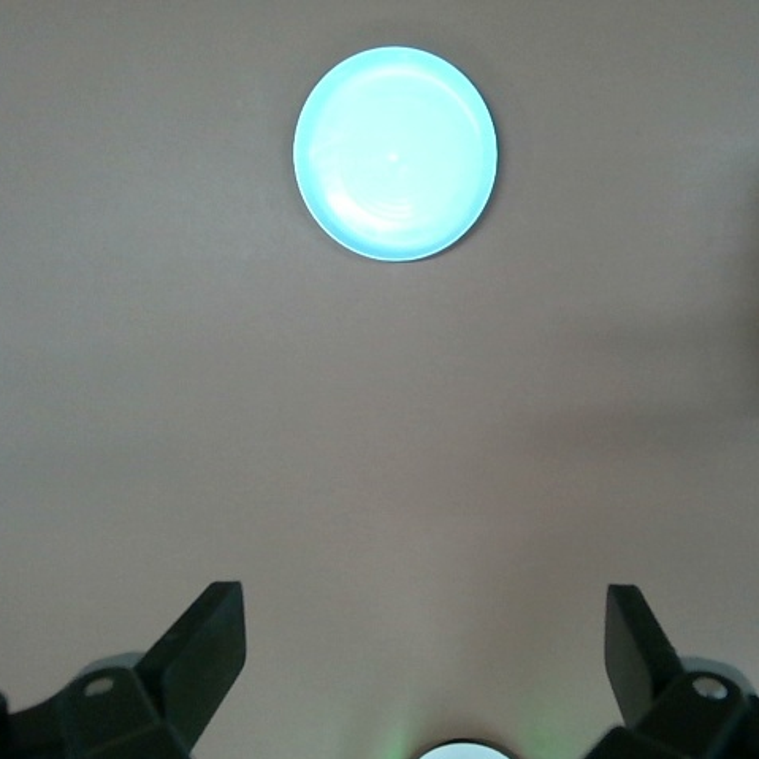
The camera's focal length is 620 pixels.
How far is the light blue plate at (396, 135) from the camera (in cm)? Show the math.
Actual size ≈ 18.4 cm
Opposite edges: (395, 48), (395, 260)
Size in the image = 260 - 48 = 212 px
Distance = focal length * actual size / size in the image = 620 * 18.4 / 212 = 53.8 cm
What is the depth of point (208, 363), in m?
0.617
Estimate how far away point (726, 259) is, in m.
0.576
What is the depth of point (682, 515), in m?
0.630
